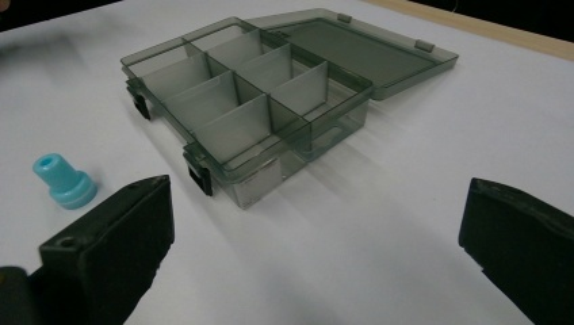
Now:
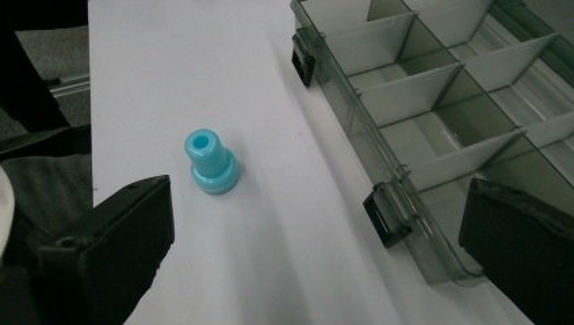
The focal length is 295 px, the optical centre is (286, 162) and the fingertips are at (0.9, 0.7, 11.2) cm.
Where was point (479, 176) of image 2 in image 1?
[275, 137]
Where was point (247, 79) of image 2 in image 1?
[102, 128]
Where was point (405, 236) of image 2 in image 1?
[209, 176]
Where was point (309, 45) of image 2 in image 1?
[135, 88]
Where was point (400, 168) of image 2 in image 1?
[188, 134]
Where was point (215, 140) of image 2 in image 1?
[59, 158]
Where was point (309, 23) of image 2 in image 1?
[132, 74]
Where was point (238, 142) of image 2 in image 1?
[96, 169]
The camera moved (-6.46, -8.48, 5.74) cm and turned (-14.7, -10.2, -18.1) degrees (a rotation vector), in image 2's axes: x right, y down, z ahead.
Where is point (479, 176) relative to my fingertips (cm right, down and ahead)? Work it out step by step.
Same point in image 1: (275, 137)
Lens distortion: small
Without the rotation = (275, 137) rotated by (14.7, 10.2, 18.1) degrees = (350, 64)
Disparity in x = 350 − 479 = -129 px
Pixels from centre = 350 − 286 = 64 px
Depth = (focal length × move right − pixels from centre × move ahead) ÷ disparity = (295 × (-6.46) − 64 × 5.74) ÷ (-129) = (-1905.7 − 367.36) ÷ (-129) = -2273.06 ÷ (-129) = 17.6 cm
Right of the camera = (x − centre x) × depth ÷ focal length = (479 − 286) × 17.6 ÷ 295 = 11.5 cm
Down from the camera = (y − centre y) × depth ÷ focal length = (176 − 162) × 17.6 ÷ 295 = 0.8 cm
Offset = (right, down, depth) − fingertips = (11.5, 0.8, 17.6) − (0.9, 0.7, 11.2) = (10.6, 0.1, 6.4) cm
If I closed now, would that point be between the fingertips? no
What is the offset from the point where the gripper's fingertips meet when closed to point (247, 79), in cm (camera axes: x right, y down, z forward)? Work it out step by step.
Same point in image 1: (102, 128)
Lens distortion: small
Without the rotation = (102, 128) rotated by (14.7, 10.2, 18.1) degrees = (186, 6)
Disparity in y = 6 − 79 = -73 px
Pixels from centre = 6 − 162 = -156 px
Depth = (focal length × move down − pixels from centre × move ahead) ÷ disparity = (295 × (-8.48) − (-156) × 5.74) ÷ (-73) = (-2501.6 − (-895.44)) ÷ (-73) = -1606.16 ÷ (-73) = 22.0 cm
Right of the camera = (x − centre x) × depth ÷ focal length = (247 − 286) × 22.0 ÷ 295 = -2.9 cm
Down from the camera = (y − centre y) × depth ÷ focal length = (79 − 162) × 22.0 ÷ 295 = -6.2 cm
Offset = (right, down, depth) − fingertips = (-2.9, -6.2, 22.0) − (0.9, 0.7, 11.2) = (-3.8, -6.9, 10.8) cm
If I closed now, would that point be between the fingertips? no
